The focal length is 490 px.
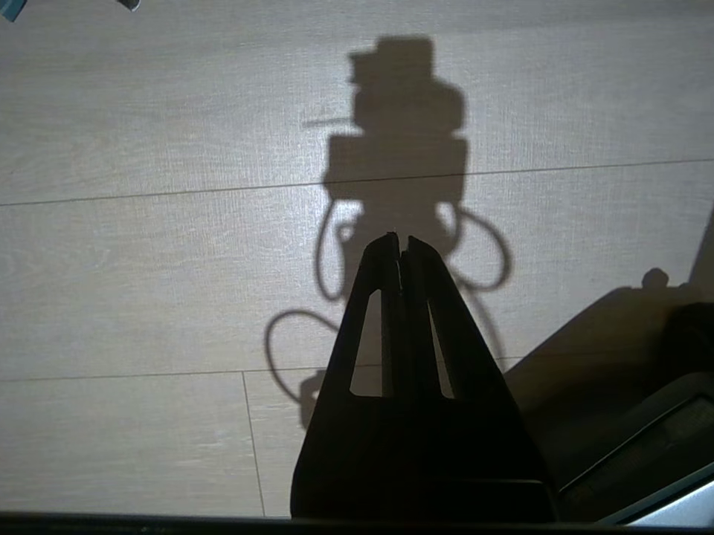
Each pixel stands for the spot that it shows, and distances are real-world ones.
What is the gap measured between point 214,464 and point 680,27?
0.654m

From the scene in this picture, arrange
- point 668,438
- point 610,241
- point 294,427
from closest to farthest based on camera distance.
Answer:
point 668,438 → point 610,241 → point 294,427

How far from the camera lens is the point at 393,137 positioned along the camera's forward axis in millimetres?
464

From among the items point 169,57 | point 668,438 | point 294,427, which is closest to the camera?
point 668,438

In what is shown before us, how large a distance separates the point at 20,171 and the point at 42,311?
0.150 m

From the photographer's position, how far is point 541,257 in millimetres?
490

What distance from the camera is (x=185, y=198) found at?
485 millimetres

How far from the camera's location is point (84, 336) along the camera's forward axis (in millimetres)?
530

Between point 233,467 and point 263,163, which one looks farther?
point 233,467

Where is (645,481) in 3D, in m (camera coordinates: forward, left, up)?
(0.294, -0.178, -0.132)

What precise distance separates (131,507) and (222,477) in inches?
4.97

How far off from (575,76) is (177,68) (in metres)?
0.368

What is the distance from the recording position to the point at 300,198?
0.481 meters

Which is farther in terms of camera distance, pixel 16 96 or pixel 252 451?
pixel 252 451

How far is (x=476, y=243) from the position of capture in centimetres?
48.8

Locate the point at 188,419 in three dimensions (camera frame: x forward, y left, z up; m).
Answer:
(0.553, 0.193, -0.174)

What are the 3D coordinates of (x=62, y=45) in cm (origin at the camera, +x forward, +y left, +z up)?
(45.0, 27.5, 20.7)

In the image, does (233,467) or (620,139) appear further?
(233,467)

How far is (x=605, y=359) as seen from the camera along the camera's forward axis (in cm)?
51.8

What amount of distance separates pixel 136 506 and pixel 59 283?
29.0 centimetres

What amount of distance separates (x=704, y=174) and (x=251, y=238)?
44.8 centimetres

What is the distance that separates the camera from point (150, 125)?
0.467 meters

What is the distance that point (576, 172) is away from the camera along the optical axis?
467mm
